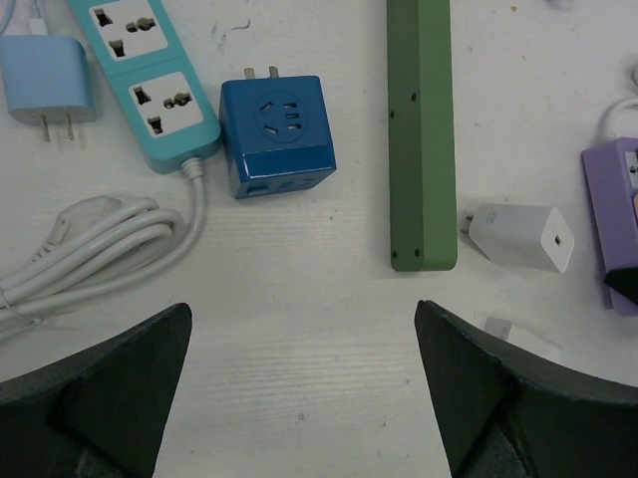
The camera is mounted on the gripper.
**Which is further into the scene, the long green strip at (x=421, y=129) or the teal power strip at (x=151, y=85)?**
The farther one is the long green strip.

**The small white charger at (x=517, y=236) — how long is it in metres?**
It's 0.077 m long.

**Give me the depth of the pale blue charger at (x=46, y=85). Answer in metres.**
Roughly 0.219 m from the viewpoint.

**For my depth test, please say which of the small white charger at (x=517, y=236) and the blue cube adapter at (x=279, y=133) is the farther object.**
It's the small white charger.

